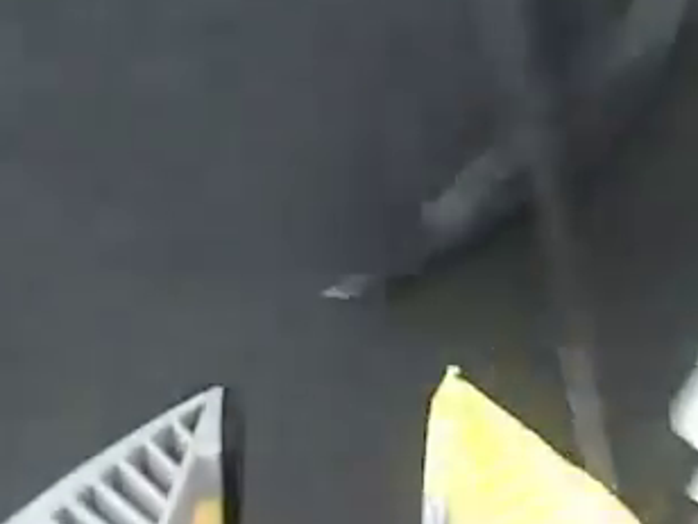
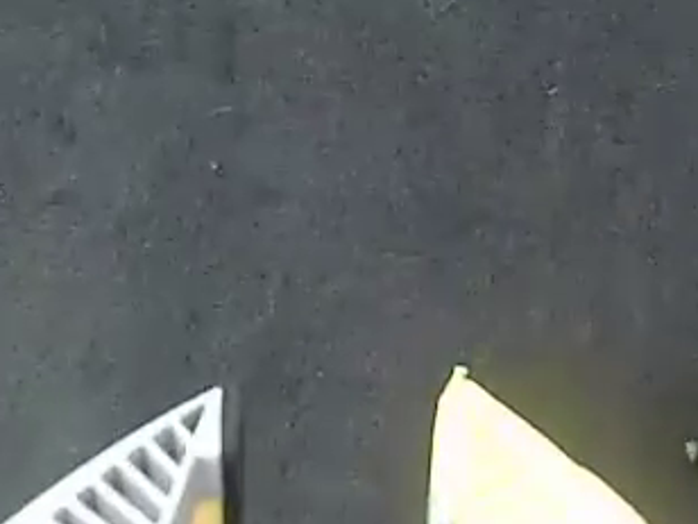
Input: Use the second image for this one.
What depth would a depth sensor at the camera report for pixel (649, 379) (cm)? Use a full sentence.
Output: Along the camera's viewing axis, pixel (649, 379) is 19.2 centimeters out.
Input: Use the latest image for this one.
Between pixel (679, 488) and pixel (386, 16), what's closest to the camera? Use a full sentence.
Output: Of pixel (679, 488) and pixel (386, 16), the camera is closer to pixel (679, 488).
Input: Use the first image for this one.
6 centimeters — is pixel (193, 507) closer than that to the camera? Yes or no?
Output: no
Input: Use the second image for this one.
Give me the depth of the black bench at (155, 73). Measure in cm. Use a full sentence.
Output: In camera coordinates, the black bench at (155, 73) has a depth of 21.3 centimeters.
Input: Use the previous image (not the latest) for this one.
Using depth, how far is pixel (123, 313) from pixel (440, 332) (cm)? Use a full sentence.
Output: As the crow flies, pixel (123, 313) to pixel (440, 332) is 5.7 centimeters.
